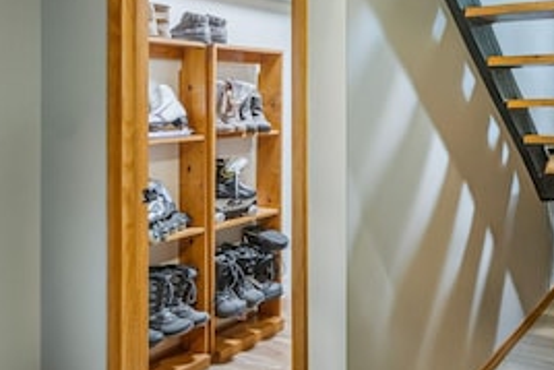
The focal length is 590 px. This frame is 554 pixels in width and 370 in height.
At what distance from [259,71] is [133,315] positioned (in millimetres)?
1749

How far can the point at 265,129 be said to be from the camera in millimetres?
3531

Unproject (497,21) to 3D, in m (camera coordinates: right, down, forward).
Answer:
(0.93, -0.70, 2.33)

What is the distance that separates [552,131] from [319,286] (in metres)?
2.72

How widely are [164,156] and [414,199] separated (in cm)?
160

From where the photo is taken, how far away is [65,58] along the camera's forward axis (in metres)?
2.68

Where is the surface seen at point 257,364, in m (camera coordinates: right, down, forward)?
(-0.07, 0.95, 3.36)

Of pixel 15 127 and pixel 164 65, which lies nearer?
pixel 15 127

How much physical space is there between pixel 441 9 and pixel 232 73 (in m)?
1.72

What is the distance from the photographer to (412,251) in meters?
2.18

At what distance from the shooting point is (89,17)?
2559 mm

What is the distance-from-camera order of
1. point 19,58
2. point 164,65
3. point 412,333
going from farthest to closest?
point 164,65
point 19,58
point 412,333

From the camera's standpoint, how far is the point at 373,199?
1.95 meters

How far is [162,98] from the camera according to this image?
123 inches

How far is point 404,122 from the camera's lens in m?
2.07

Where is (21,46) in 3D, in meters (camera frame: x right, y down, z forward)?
(-1.01, -0.59, 2.72)

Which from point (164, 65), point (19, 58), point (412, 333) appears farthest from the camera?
point (164, 65)

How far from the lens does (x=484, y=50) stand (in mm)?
2527

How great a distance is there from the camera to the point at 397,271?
2100mm

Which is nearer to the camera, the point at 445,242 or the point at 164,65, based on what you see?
the point at 445,242

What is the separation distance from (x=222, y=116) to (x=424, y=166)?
1479 millimetres

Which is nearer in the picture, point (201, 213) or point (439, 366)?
point (439, 366)

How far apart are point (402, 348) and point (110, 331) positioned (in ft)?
3.86
